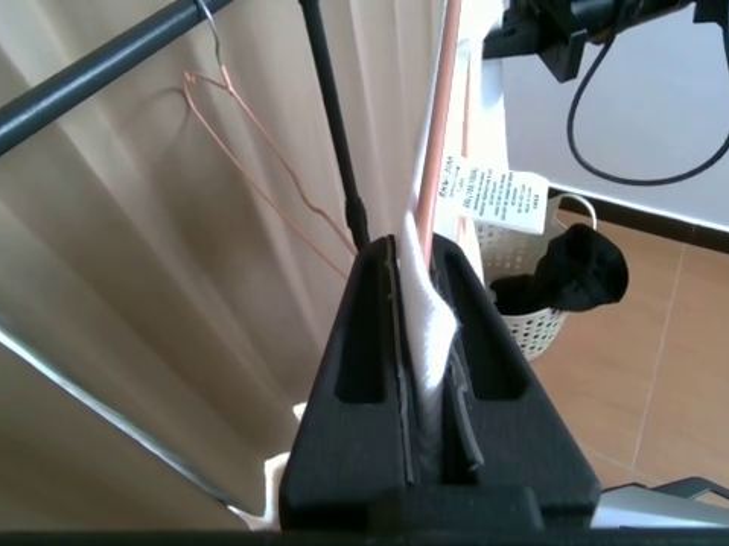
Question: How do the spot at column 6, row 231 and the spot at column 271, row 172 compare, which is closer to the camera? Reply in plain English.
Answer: Measured from the camera, the closer of the spot at column 6, row 231 and the spot at column 271, row 172 is the spot at column 6, row 231.

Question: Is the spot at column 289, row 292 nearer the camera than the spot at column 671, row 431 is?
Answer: yes

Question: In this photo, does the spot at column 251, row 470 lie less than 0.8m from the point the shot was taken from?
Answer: no

